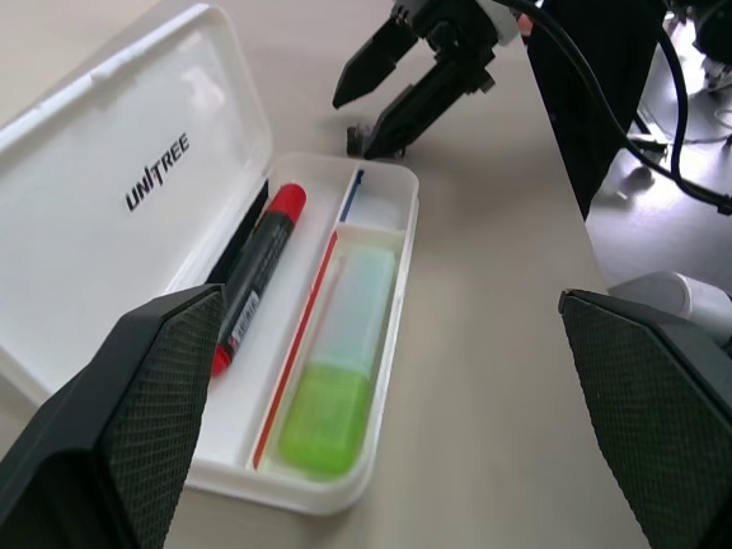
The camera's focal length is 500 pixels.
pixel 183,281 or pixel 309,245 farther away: pixel 309,245
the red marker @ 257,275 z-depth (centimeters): 23
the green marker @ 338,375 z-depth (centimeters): 20
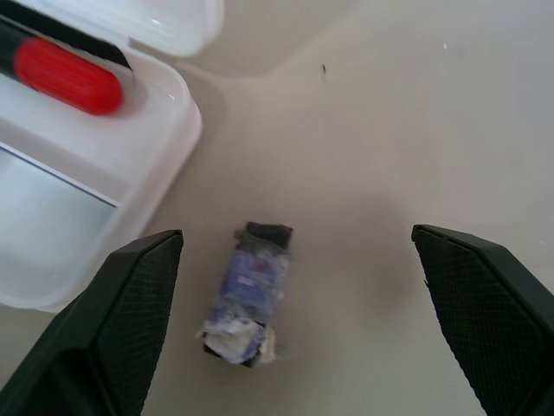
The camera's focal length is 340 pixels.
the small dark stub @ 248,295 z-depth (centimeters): 10
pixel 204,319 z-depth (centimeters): 11
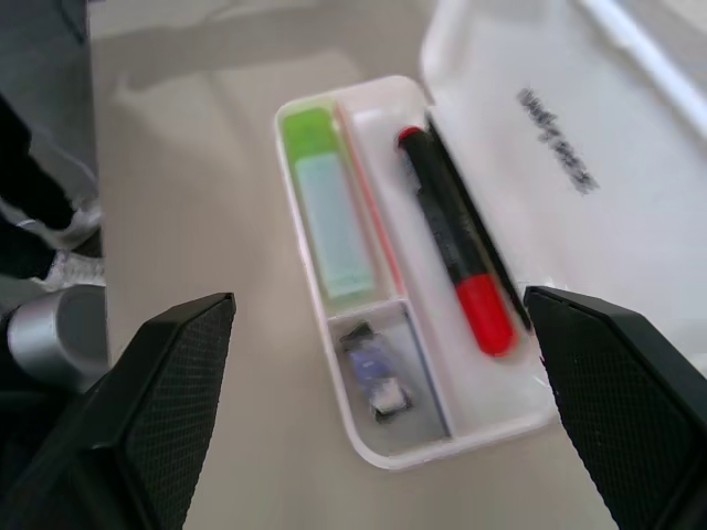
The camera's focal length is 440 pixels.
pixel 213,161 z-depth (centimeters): 27
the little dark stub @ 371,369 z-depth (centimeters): 18
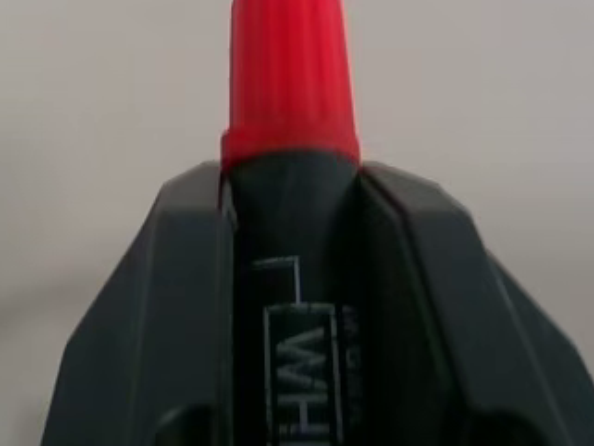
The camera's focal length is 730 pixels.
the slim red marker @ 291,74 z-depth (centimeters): 9
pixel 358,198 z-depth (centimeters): 9
